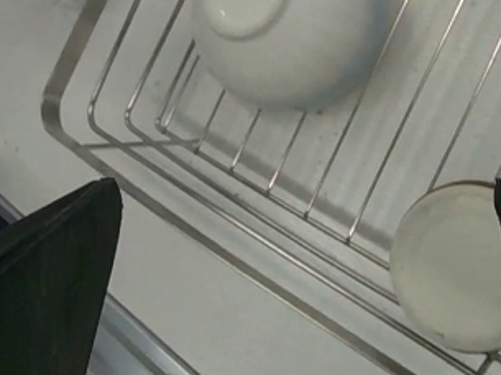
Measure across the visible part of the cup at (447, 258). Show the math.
True span ≈ 6.4 cm
Edge pixels: (433, 189), (468, 352)
Span in pixels = √((468 − 433)² + (352 − 189)²) = 167 px
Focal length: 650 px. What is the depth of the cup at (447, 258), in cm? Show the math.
Distance from the camera = focal length × true span ÷ span in pixels = 650 × 6.4 ÷ 167 = 24.9 cm
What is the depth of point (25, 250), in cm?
9.9
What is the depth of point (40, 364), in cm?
10.4
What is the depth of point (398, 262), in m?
0.267
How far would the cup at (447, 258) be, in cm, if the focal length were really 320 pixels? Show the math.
Distance from the camera = focal length × true span ÷ span in pixels = 320 × 6.4 ÷ 167 = 12.3 cm
